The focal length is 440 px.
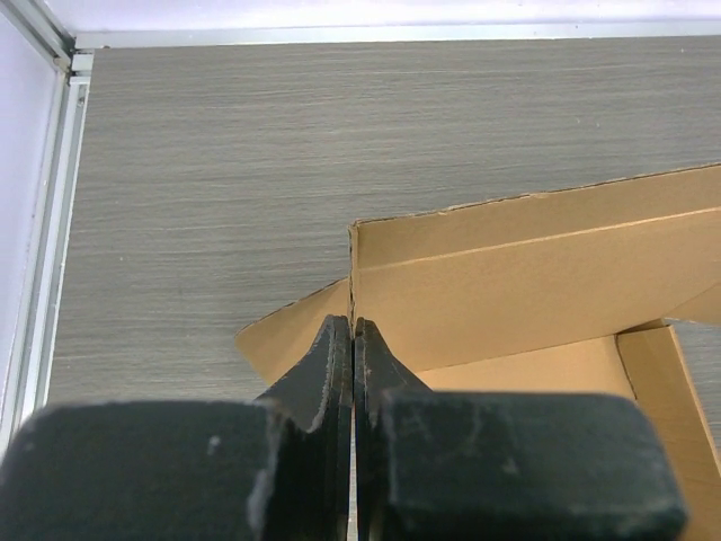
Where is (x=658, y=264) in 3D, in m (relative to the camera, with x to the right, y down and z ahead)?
(0.161, -0.005, 0.238)

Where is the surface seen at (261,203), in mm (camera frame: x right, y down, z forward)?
(-100, -69, 443)

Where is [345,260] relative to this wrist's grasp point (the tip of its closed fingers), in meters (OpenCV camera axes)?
(-0.012, -0.030, 0.280)

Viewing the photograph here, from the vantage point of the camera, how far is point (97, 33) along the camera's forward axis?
498 millimetres

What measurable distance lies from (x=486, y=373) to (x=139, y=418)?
0.401 meters

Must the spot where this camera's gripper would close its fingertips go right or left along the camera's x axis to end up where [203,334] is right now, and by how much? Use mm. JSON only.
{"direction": "left", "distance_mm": 143}

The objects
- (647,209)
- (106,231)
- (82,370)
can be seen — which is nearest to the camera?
(647,209)

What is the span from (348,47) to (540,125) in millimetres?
226

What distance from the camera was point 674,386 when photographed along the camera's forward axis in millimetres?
354

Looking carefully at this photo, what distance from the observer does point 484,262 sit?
19.0 cm

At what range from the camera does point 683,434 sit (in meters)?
0.349

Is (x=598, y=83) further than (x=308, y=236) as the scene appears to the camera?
Yes

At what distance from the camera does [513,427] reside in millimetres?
33

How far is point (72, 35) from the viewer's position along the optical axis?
499 millimetres

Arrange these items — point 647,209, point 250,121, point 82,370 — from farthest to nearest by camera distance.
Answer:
1. point 250,121
2. point 82,370
3. point 647,209

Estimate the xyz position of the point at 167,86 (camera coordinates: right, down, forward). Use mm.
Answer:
(-210, -202, 474)

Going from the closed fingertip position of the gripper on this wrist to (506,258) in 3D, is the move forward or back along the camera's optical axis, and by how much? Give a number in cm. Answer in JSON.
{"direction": "forward", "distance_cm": 4.2}

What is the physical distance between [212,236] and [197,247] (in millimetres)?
18

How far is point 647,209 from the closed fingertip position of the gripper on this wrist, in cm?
13.0

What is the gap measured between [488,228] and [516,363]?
27.7cm

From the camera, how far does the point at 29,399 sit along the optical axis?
1.284 ft

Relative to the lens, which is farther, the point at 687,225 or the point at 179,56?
the point at 179,56

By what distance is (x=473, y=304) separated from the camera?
0.246 meters

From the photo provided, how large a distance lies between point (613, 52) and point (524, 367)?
375 mm

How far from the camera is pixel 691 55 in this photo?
0.497m

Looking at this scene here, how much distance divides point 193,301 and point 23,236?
186mm

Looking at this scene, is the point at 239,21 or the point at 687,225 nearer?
the point at 687,225
